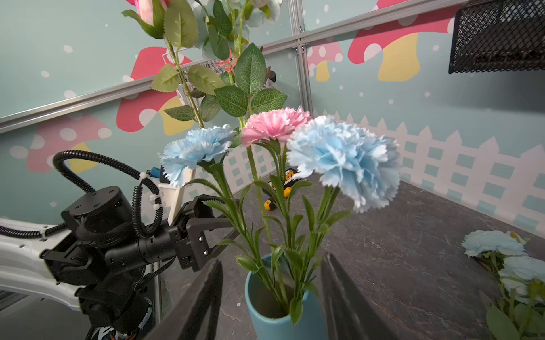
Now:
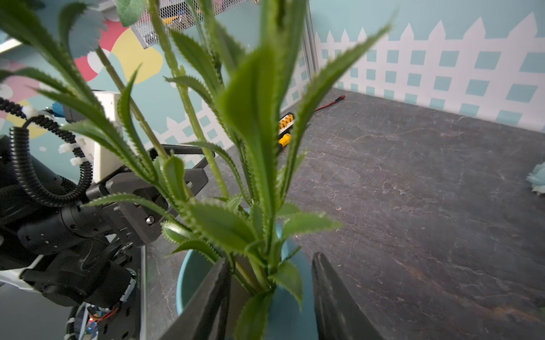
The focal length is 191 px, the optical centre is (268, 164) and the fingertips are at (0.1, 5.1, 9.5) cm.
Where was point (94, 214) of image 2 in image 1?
[162, 245]
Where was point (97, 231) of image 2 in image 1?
[158, 258]
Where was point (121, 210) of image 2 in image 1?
[191, 243]
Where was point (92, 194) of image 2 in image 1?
[172, 231]
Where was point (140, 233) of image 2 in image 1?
[198, 261]
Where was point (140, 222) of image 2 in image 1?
[200, 254]
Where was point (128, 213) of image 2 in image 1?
[194, 246]
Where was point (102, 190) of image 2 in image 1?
[180, 231]
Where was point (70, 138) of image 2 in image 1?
[156, 191]
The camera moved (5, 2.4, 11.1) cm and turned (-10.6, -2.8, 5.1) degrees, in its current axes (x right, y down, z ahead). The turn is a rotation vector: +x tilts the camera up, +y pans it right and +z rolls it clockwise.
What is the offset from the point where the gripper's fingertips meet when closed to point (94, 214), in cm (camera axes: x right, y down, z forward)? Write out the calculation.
Same point in image 1: (162, 245)
Lens distortion: small
Corrected for the turn = (162, 245) rotated by (10.6, 2.8, -5.1) degrees = (185, 212)
Shift in x = 185 - 94 = 91 px
Pixels from centre = 185 - 268 = -83 px
Depth = (focal length * move right - pixels from centre * move ahead) / shift = (191 * 5 - (-83) * 11.1) / 91 = (955 - (-921.3)) / 91 = 1876.3 / 91 = 20.6 cm
Right of the camera ~ -18.7 cm
Down from the camera ~ 5.1 cm
Offset = (right, down, depth) - fingertips = (-18.7, 5.1, 20.6) - (0.1, 5.1, 9.5) = (-18.8, 0.0, 11.1) cm
Between the fingers? no
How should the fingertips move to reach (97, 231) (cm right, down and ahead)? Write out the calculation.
Same point in image 1: (158, 258)
Lens distortion: small
Corrected for the turn = (158, 258) rotated by (10.6, 2.8, -5.1) degrees = (184, 224)
Shift in x = 184 - 97 = 87 px
Pixels from centre = 184 - 268 = -84 px
Depth = (focal length * move right - pixels from centre * move ahead) / shift = (191 * 5 - (-84) * 11.1) / 87 = (955 - (-932.4)) / 87 = 1887.4 / 87 = 21.7 cm
Right of the camera ~ -19.4 cm
Down from the camera ~ 7.1 cm
Offset = (right, down, depth) - fingertips = (-19.4, 7.1, 21.7) - (0.1, 5.1, 9.5) = (-19.5, 2.0, 12.2) cm
Between the fingers? no
